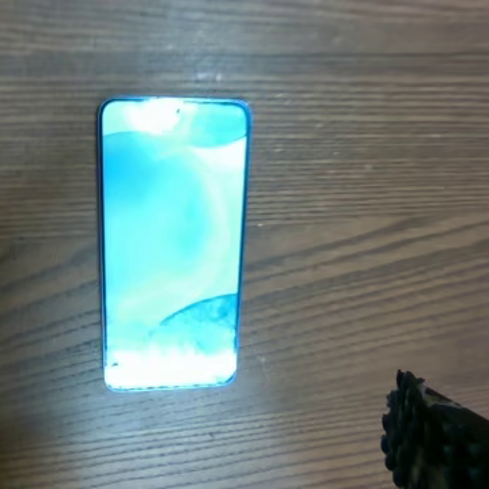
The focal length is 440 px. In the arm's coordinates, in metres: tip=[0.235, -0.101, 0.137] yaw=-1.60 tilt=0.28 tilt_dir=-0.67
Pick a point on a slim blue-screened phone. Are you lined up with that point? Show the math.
Slim blue-screened phone: pixel (173, 140)
Spot straight below the gripper: (137, 249)
Gap right in the image ≈ 0.018 m
Gap up in the image ≈ 0.055 m
Image right, in the arm's axes = (cos(yaw), sin(yaw)) = (cos(-1.60), sin(-1.60)) = (-0.029, -1.000)
Image up, in the arm's axes = (-sin(yaw), cos(yaw)) = (1.000, -0.029)
Move = gap right * image right + gap up * image up = 0.018 * (-0.029, -1.000) + 0.055 * (1.000, -0.029) = (0.054, -0.020) m
Goal = tip + move = (0.235, -0.101) + (0.054, -0.020) = (0.289, -0.121) m
Length of the move = sqrt(0.054^2 + (-0.020)^2) = 0.058 m
Lined up (within 0.02 m)? 0.058 >= 0.02, so no
